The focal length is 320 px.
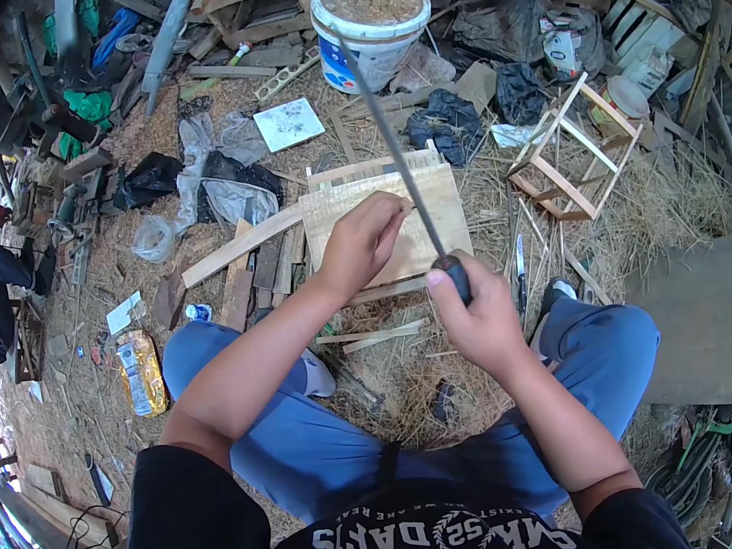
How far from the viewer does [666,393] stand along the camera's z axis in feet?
1.958

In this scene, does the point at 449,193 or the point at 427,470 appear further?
the point at 449,193

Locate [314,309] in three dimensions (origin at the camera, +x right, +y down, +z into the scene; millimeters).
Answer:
(-60, 40, 367)

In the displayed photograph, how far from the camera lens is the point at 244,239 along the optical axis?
842mm

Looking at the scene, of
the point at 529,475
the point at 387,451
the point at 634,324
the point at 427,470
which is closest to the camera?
the point at 634,324

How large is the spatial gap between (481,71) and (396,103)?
318 millimetres

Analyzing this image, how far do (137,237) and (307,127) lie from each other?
635mm

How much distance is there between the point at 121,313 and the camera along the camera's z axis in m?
0.868

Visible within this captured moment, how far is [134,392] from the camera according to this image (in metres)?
0.831

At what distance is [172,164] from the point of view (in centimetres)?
85.7

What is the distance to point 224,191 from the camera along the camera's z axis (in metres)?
0.856

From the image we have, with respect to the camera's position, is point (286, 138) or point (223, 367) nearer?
point (223, 367)

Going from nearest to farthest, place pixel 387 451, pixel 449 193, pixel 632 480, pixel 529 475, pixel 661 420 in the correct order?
1. pixel 632 480
2. pixel 529 475
3. pixel 387 451
4. pixel 449 193
5. pixel 661 420

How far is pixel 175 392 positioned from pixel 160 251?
59.9cm

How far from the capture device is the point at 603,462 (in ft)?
0.814

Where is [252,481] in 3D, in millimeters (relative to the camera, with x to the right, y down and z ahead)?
(-171, 286, 360)

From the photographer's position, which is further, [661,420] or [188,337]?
[661,420]

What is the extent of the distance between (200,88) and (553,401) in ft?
4.290

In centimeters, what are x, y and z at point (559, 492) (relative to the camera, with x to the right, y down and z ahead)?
(27.9, 33.3, 33.2)

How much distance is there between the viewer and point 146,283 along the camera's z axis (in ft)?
2.878

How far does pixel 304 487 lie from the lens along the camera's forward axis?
371mm

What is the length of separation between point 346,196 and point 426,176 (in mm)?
151

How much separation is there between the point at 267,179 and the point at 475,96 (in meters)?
0.674
